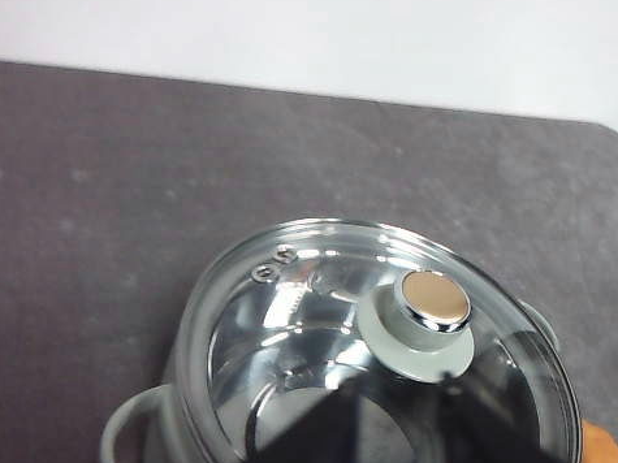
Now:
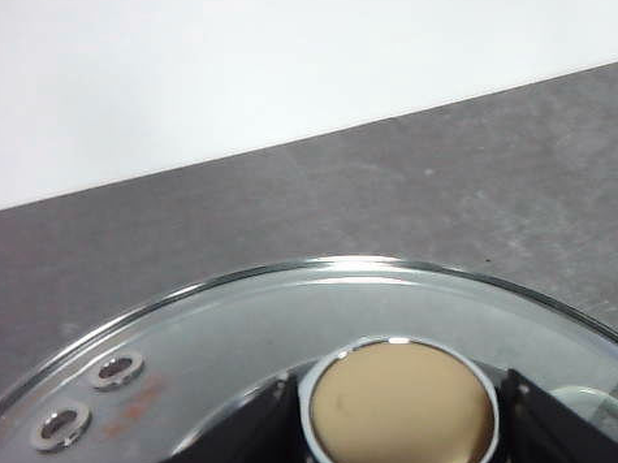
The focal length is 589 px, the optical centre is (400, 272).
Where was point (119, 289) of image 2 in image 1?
[123, 158]
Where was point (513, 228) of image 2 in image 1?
[458, 211]
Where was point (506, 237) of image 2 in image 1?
[453, 216]
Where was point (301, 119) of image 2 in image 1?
[301, 74]
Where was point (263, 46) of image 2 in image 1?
[293, 0]
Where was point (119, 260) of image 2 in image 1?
[124, 136]
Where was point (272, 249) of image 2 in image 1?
[262, 168]
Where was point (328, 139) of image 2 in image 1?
[318, 99]
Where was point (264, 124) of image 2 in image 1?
[270, 67]
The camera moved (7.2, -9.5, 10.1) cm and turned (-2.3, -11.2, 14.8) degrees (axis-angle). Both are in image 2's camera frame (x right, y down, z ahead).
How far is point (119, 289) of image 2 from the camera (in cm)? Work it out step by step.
In image 1: (123, 158)
Lens distortion: small
With the camera's turn undone = (123, 158) rotated by (2.3, 11.2, -14.8) degrees = (230, 198)
Disparity in x = 230 − 119 = 111 px
Pixels from centre = 230 − 400 = -170 px
Depth = (focal length × move right − pixels from centre × move ahead) ÷ disparity = (589 × 7.2 − (-170) × 10.1) ÷ 111 = (4240.8 − (-1717)) ÷ 111 = 5957.8 ÷ 111 = 53.7 cm
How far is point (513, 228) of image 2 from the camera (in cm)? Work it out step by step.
In image 1: (458, 211)
Lens distortion: small
With the camera's turn undone = (458, 211) rotated by (2.3, 11.2, -14.8) degrees = (556, 156)
Disparity in y = 156 − 228 = -72 px
Pixels from centre = 156 − 272 = -116 px
Depth = (focal length × move down − pixels from centre × move ahead) ÷ disparity = (589 × (-9.5) − (-116) × 10.1) ÷ (-72) = (-5595.5 − (-1171.6)) ÷ (-72) = -4423.9 ÷ (-72) = 61.4 cm
